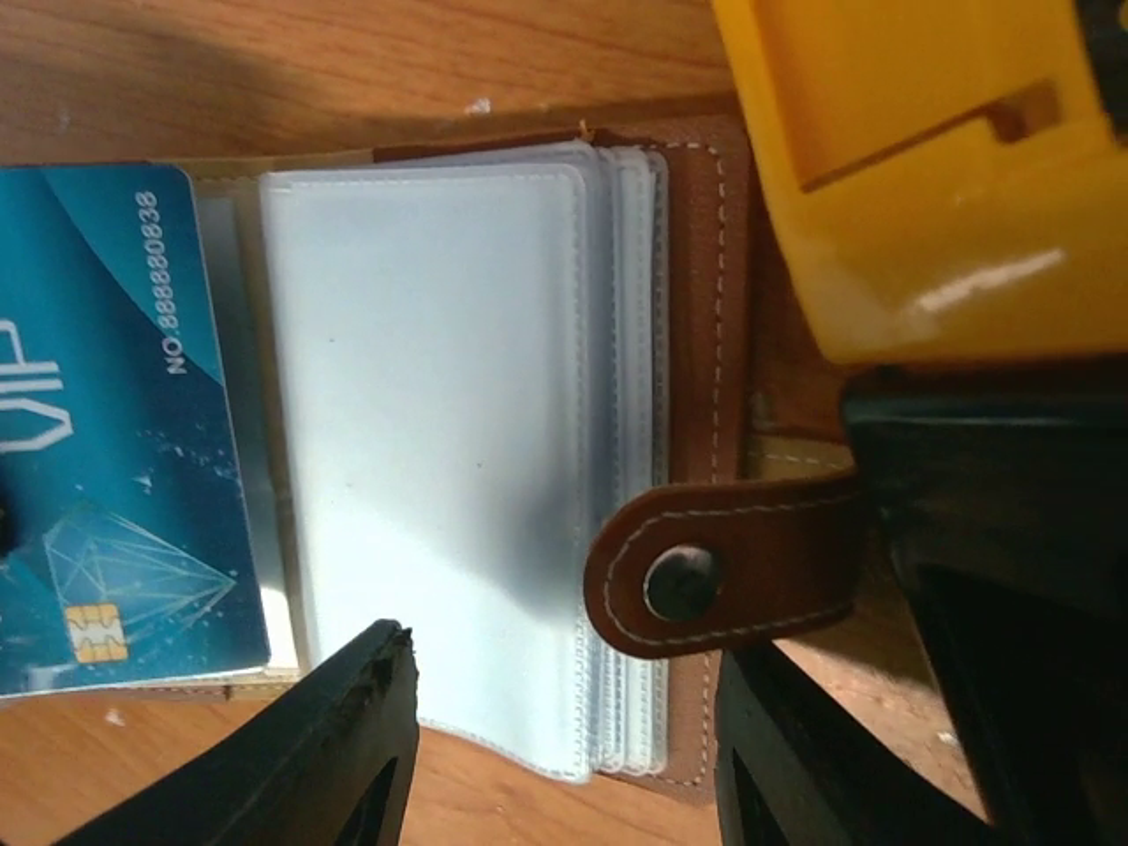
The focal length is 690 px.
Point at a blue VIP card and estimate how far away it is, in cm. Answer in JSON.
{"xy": [127, 568], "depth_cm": 11.2}
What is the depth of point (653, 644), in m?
0.075
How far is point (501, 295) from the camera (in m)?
0.091
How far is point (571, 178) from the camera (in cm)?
8.4
